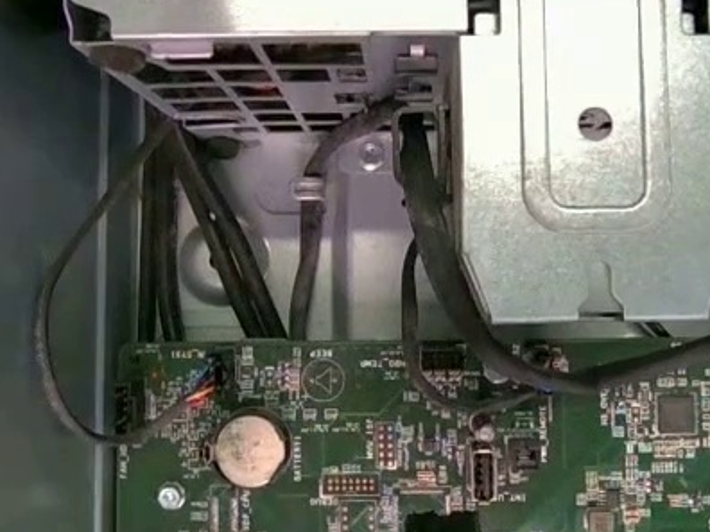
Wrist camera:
1. How far from the camera would you say pixel x=339, y=262 is? I need it in centimeters. Answer in a sentence.
That's 22.6 cm.
2. How far is pixel x=284, y=239 from where the picture was taken? I need it in centimeters. Answer in a sentence.
I'd say 22.9 cm.
3. Depth of pixel x=587, y=420 from the viewer? I need it in centimeters. Tell me briefly.
Approximately 20.5 cm.
4. What depth would a depth sensor at the camera report for pixel x=77, y=231? I need it in centimeters. Answer in a sentence.
It's about 18.4 cm away.
5. How far away from the viewer does pixel x=316, y=436 sit? I need it in centimeters. Tell me briefly.
Estimated at 21.0 cm.
6. need distance pixel x=339, y=262 to pixel x=56, y=450
I need it in centimeters. Tell me briefly.
Just about 9.5 cm.
7. I'd like the distance from the camera to pixel x=112, y=348. I need it in centimeters. Tell me briefly.
Roughly 21.1 cm from the viewpoint.
